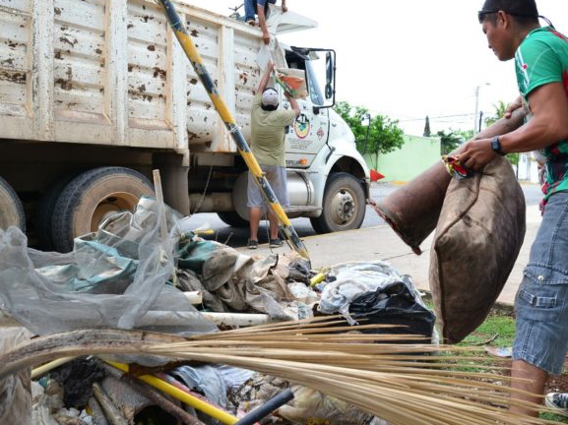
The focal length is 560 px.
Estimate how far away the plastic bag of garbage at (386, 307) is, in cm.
245.5
